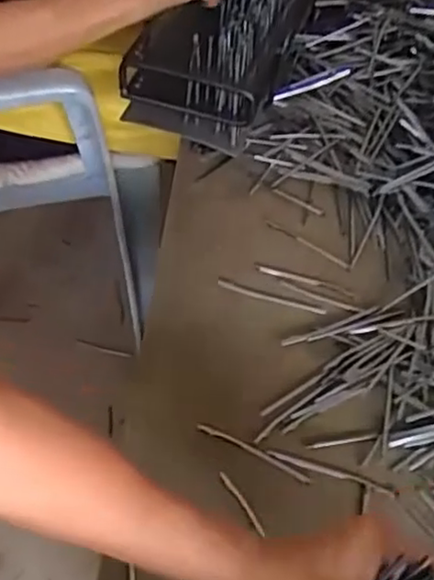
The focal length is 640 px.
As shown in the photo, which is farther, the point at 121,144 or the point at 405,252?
the point at 121,144

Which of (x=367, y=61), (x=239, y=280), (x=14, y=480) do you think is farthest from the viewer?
(x=367, y=61)

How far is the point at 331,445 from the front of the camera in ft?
1.795

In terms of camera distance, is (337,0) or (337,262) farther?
(337,0)

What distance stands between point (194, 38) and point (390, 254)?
0.294 m

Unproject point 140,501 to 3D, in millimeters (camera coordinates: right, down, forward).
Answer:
(-44, 122, 365)

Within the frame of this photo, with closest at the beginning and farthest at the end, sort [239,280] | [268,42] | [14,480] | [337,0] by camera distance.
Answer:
[14,480]
[239,280]
[268,42]
[337,0]

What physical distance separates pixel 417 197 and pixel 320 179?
0.341ft

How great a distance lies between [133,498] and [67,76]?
494 mm

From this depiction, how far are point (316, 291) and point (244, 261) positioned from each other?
76 millimetres

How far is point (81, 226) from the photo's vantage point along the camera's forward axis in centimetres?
125.1

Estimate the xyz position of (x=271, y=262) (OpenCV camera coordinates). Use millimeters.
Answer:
(53, -27, 653)

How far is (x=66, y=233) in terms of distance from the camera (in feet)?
4.111

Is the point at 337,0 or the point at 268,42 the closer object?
the point at 268,42

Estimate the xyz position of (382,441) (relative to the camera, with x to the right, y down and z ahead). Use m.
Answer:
(0.137, 0.128, 0.550)

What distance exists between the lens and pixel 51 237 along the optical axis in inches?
49.60

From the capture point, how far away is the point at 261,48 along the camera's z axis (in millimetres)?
705

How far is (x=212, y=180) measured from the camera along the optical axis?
723 mm

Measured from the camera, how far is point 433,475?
1.782 feet

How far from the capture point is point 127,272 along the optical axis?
0.847 m

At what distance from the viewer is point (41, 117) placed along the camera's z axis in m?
0.770

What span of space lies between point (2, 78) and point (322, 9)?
0.477 meters

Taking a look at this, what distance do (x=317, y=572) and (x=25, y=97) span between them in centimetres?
53.9
